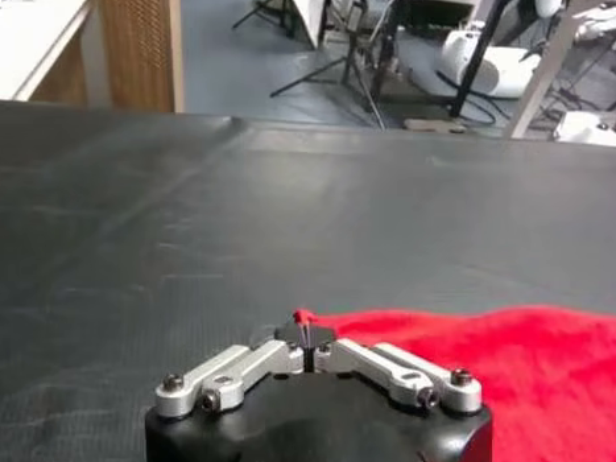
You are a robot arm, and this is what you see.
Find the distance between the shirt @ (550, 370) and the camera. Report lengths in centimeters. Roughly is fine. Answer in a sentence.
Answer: Measured from the camera, the shirt @ (550, 370) is 22 cm away.
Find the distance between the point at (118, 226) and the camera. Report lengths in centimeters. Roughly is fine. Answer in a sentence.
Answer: Measured from the camera, the point at (118, 226) is 25 cm away.
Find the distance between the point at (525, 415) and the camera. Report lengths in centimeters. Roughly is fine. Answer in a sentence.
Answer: Measured from the camera, the point at (525, 415) is 20 cm away.
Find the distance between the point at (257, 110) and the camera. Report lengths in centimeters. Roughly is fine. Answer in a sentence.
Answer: Measured from the camera, the point at (257, 110) is 207 cm away.
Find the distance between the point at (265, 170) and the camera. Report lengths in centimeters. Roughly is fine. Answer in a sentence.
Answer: Measured from the camera, the point at (265, 170) is 32 cm away.
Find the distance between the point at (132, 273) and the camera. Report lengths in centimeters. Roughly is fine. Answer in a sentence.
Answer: Measured from the camera, the point at (132, 273) is 23 cm away.
